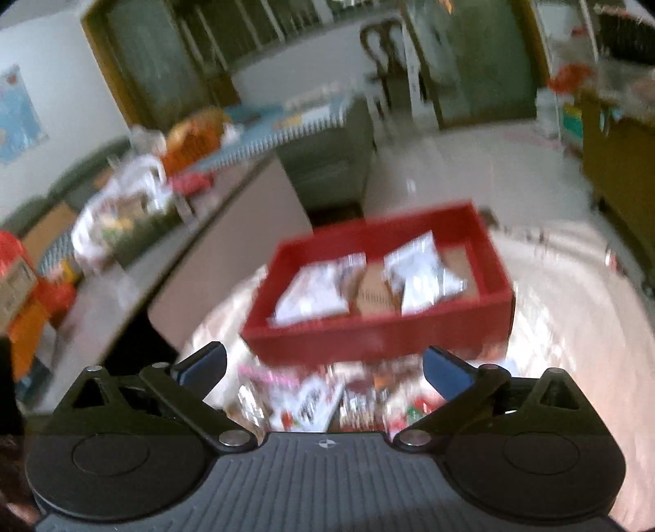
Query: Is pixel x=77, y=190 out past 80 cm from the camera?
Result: Yep.
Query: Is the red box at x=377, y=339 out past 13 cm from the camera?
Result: Yep.
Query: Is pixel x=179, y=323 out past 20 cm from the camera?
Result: Yep.
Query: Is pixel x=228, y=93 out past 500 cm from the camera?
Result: Nope.
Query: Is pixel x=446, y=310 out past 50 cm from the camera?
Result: Nope.
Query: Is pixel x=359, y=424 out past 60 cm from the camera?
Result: Nope.
